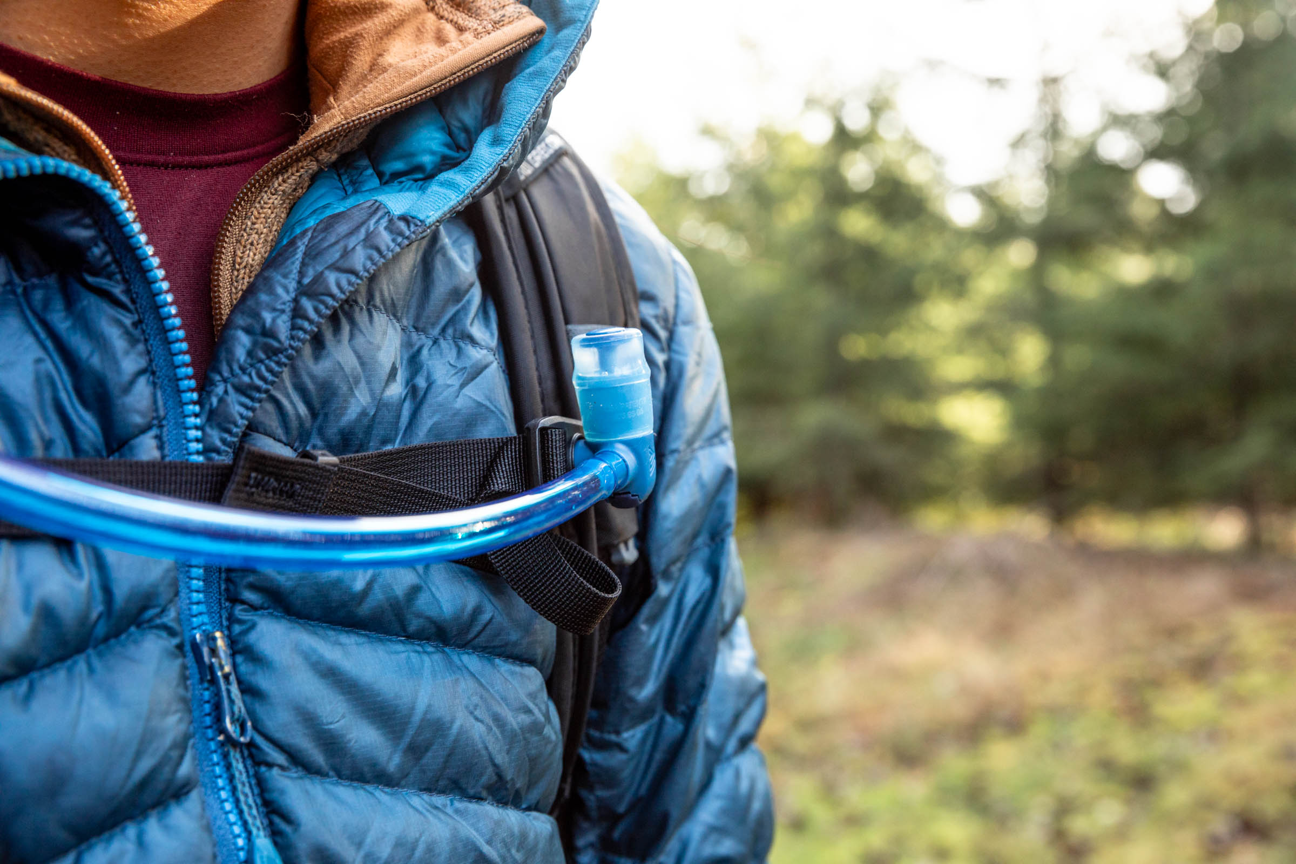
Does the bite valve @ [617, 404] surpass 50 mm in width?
no

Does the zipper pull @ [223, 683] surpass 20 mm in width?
no

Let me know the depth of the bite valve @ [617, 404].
54.6 cm

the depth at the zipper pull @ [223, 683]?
49.2 cm

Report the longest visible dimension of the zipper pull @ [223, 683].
4.5 cm

